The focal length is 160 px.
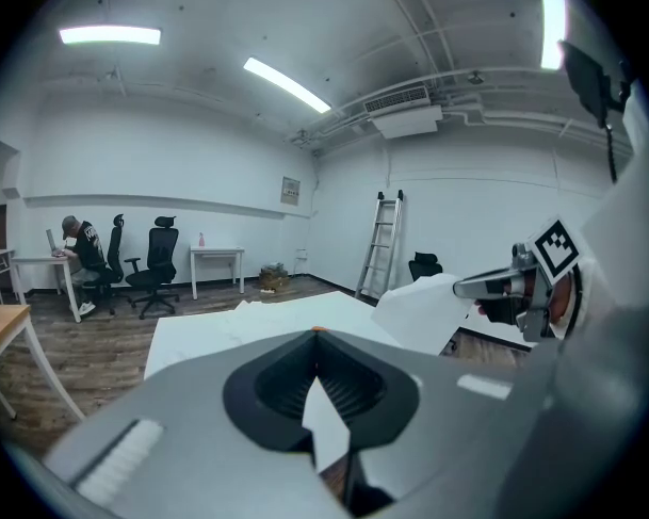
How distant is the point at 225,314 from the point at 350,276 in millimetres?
2412

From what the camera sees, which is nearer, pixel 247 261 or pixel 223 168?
pixel 223 168

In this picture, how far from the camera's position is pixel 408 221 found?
2.104 m

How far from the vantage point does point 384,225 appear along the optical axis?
7.675ft

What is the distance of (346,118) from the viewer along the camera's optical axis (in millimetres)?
1981

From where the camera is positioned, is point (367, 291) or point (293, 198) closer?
point (367, 291)

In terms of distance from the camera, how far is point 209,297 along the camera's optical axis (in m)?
1.848

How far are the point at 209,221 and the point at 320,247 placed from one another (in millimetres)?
2032

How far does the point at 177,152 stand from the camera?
1.414m

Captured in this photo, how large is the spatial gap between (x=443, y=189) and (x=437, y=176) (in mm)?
201

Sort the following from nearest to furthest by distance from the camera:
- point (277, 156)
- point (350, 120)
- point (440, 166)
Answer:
1. point (440, 166)
2. point (350, 120)
3. point (277, 156)

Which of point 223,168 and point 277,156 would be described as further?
point 277,156

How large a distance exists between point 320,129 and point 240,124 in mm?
1356

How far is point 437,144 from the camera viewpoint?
170.5 cm

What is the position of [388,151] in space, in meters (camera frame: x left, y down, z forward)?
(-1.037, -1.696, 2.194)

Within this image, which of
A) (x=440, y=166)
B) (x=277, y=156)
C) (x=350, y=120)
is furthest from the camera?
(x=277, y=156)

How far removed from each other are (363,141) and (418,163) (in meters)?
1.087

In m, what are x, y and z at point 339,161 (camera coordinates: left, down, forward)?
(-0.308, -1.882, 2.806)

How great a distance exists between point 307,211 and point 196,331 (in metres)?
3.118

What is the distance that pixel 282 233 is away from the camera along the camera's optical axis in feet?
9.791

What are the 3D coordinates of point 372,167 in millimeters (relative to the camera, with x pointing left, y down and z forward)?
(-804, -1498, 2391)

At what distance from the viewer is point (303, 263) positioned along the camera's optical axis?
343.3 cm

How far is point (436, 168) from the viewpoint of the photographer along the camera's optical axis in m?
1.779
